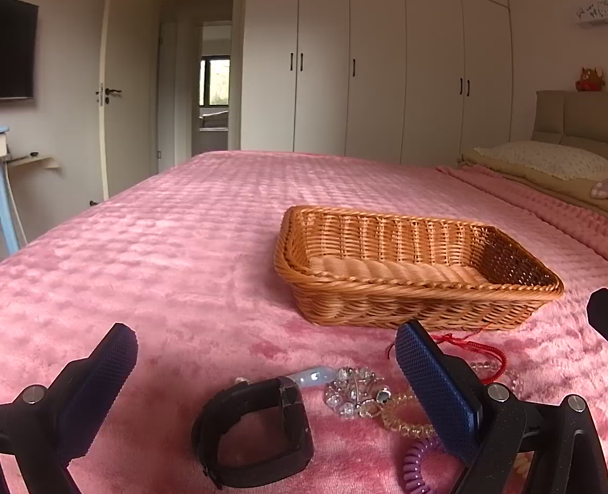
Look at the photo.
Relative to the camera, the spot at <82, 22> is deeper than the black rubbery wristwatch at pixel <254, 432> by 117.1 centimetres.
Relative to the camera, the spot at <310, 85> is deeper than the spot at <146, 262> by 162.0 centimetres.
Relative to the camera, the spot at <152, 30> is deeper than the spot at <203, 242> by 181.6 centimetres.
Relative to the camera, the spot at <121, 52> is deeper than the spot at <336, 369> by 159.0 centimetres.
